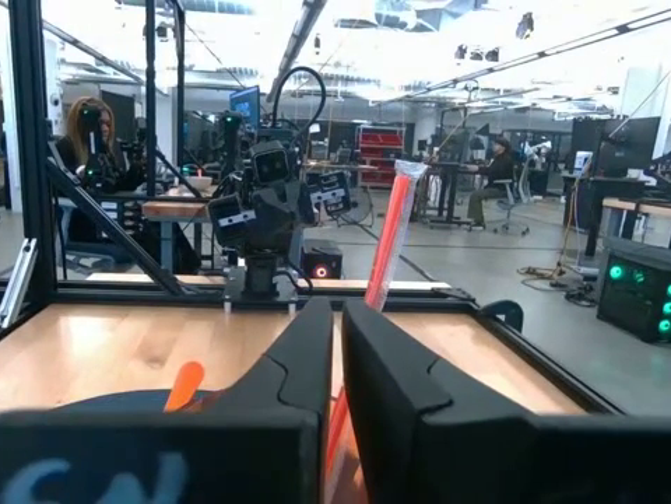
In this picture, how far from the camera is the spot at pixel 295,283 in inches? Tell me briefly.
33.2 in or so.

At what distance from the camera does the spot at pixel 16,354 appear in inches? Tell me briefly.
21.8 in.

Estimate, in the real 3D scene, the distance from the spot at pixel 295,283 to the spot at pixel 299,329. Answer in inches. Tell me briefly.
Just about 30.0 in.

